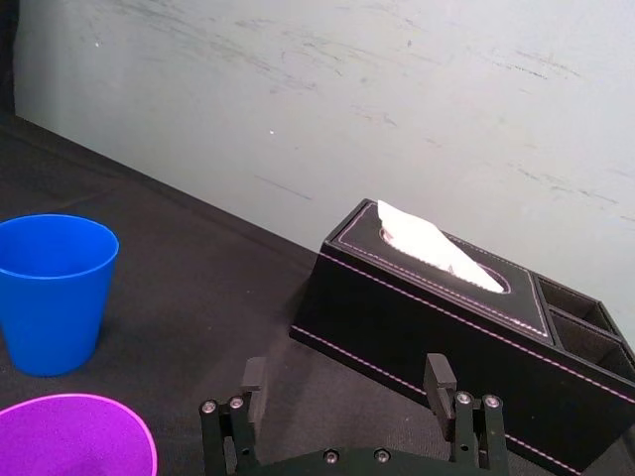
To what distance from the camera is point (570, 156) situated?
0.552 metres

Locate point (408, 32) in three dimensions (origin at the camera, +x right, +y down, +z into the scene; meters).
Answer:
(0.127, -0.311, 0.568)

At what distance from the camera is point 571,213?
578 millimetres

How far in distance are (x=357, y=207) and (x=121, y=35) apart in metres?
0.658

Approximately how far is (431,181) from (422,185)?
0.016 meters

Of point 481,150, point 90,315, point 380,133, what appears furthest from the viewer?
point 380,133

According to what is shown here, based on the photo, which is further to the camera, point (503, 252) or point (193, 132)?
point (193, 132)

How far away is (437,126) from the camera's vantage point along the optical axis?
0.598 m

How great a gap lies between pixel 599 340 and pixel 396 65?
18.20 inches

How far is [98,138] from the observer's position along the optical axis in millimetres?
833

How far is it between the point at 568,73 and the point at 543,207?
0.187 m

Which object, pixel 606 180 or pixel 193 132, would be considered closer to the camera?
pixel 606 180

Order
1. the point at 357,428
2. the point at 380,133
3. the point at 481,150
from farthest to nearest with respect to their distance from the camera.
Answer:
the point at 380,133 → the point at 481,150 → the point at 357,428

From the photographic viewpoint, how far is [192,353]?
28.0cm

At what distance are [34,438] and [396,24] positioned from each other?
2.035 feet

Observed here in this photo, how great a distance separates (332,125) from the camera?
0.652m

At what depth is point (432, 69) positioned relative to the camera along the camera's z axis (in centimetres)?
57.4

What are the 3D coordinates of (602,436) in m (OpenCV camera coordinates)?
(0.189, 0.129, 0.260)

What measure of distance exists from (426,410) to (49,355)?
25.8 cm

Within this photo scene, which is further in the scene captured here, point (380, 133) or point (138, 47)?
point (138, 47)

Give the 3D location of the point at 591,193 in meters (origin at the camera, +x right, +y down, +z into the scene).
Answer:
(0.391, -0.073, 0.559)

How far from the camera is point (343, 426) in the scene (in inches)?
10.46

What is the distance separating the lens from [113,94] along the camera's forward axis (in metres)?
0.781
